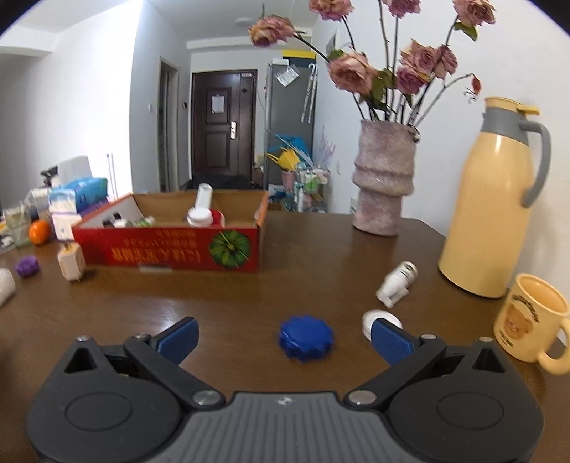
What's the distance to the blue cap at (305,337) from the camera position?
Answer: 25 cm
distance from camera to the red cardboard box at (171,246)?
Answer: 36 cm
Camera distance of the point at (274,69)?
Answer: 243 cm
Is the point at (330,36) nearer to the camera than the point at (182,395), or the other way round?
Answer: the point at (182,395)
